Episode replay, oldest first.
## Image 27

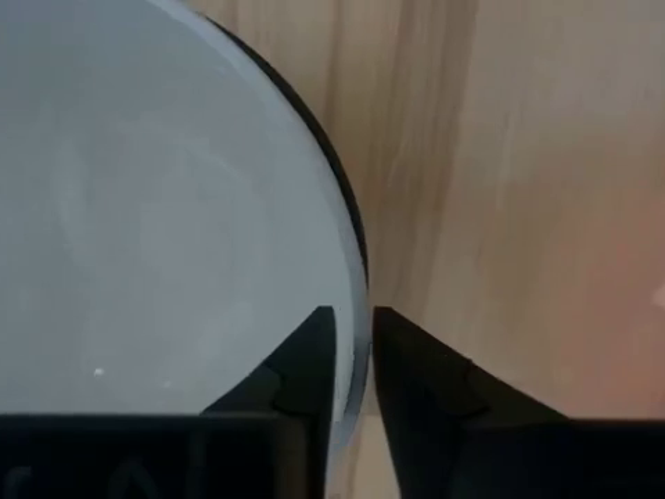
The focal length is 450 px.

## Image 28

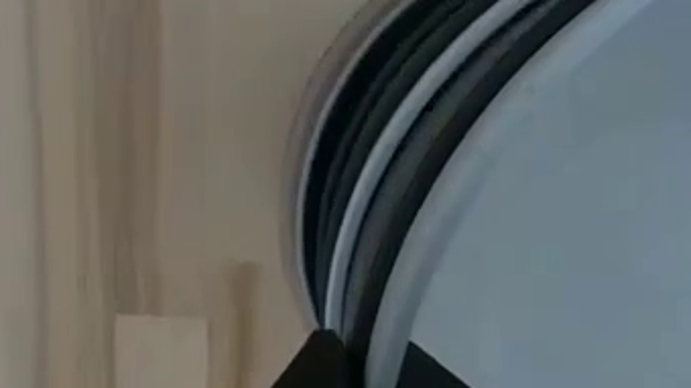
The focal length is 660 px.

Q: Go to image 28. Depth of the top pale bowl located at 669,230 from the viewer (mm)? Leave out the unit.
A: 127
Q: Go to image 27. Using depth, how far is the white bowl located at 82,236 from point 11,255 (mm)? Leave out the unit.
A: 24
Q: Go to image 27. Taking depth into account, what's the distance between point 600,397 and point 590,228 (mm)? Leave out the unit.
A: 84
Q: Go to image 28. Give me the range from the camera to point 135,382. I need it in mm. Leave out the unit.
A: 294
